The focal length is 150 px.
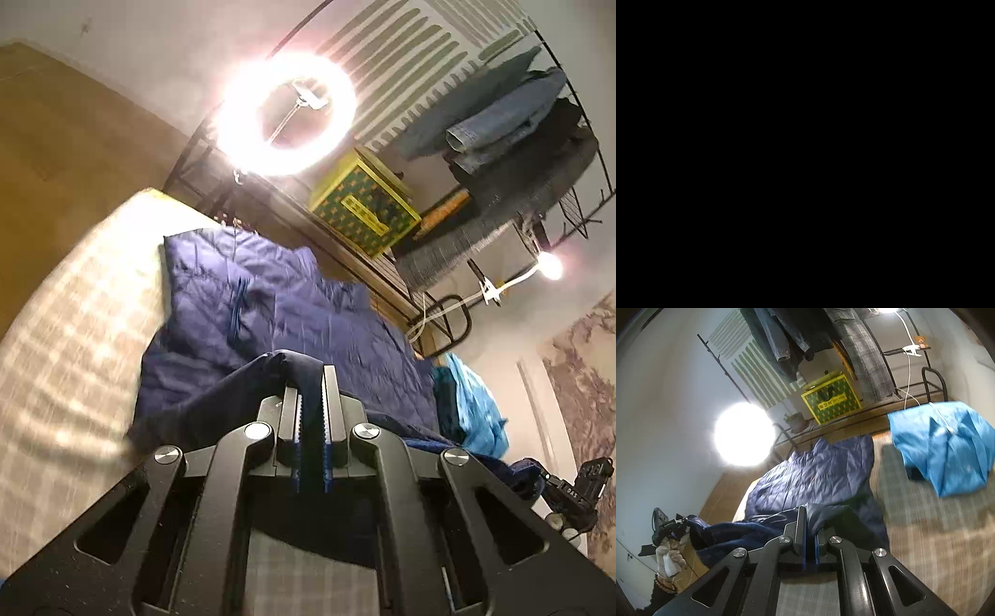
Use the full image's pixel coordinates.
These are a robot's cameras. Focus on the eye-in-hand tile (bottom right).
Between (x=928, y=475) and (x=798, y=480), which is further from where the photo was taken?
(x=798, y=480)

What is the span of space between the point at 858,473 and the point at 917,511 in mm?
199

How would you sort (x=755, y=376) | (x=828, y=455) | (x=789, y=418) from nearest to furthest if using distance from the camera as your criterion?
1. (x=828, y=455)
2. (x=755, y=376)
3. (x=789, y=418)

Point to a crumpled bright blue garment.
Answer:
(948, 445)

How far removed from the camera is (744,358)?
753 millimetres

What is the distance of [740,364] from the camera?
0.79m

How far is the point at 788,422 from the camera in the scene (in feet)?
3.75

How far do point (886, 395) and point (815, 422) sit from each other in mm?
574

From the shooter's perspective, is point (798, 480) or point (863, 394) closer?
point (798, 480)

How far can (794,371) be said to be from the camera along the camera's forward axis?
25.96 inches

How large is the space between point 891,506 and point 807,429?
3.049ft

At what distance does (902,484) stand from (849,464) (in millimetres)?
183

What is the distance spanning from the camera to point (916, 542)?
7.89 inches

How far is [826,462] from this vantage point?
52.2 cm

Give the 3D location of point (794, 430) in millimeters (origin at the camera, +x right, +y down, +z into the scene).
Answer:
(-84, -340, 1167)

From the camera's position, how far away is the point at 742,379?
89.3 cm

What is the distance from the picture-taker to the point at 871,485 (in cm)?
37.1

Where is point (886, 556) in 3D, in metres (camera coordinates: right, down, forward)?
(0.044, 0.046, 0.059)
